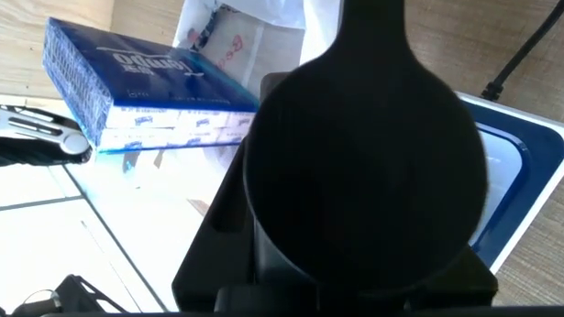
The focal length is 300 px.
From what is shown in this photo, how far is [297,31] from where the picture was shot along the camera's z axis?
0.974 ft

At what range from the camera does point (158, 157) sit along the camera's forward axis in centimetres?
28.1

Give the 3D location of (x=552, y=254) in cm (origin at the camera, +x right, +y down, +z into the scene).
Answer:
(17.6, 6.3, 19.2)

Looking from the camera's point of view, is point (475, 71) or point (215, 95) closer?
point (475, 71)

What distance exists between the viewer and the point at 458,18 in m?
0.216

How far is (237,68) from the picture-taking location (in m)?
0.347

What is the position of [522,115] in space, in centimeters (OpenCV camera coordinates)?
(11.8, -2.1, 14.4)

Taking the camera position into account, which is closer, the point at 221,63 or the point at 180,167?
the point at 180,167

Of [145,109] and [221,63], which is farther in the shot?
[221,63]

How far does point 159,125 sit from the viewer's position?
23.9 centimetres

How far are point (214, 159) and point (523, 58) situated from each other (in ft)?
0.862

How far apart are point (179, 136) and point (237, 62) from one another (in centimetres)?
13.3

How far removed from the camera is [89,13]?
52.3cm

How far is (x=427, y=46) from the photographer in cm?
22.5

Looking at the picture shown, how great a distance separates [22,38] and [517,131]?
0.660 metres

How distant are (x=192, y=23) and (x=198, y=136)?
170mm

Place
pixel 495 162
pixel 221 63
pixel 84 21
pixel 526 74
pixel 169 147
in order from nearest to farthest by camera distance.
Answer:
pixel 495 162 < pixel 526 74 < pixel 169 147 < pixel 221 63 < pixel 84 21

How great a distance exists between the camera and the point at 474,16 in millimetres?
210

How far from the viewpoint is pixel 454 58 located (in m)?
0.215

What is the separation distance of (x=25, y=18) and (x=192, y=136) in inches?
17.15

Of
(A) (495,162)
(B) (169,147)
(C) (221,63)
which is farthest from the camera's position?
(C) (221,63)

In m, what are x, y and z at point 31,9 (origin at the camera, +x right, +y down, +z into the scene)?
(-0.400, -0.238, 0.469)

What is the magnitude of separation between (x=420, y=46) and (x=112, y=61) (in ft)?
0.807
